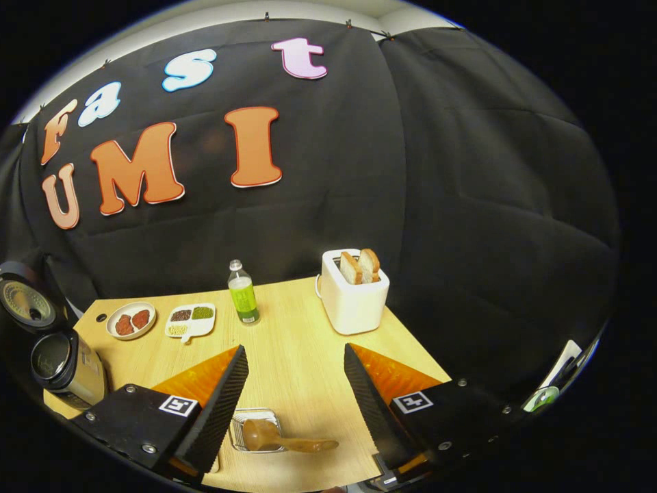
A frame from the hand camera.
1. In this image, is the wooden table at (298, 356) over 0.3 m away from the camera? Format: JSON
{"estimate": true}
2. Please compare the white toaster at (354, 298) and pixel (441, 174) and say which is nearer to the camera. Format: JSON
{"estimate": "white toaster at (354, 298)"}
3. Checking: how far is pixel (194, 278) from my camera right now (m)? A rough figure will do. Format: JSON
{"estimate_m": 0.69}
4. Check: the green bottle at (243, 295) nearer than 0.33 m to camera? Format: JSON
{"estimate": false}
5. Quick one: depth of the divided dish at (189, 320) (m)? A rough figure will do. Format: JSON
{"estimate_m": 0.51}
